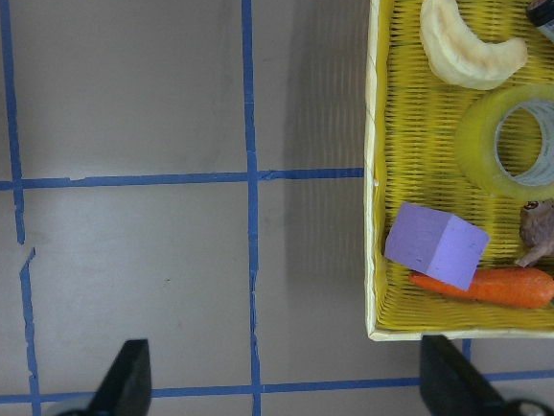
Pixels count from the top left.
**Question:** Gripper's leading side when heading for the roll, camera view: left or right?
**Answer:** Right.

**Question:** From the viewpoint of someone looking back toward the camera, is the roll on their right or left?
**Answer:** Left.

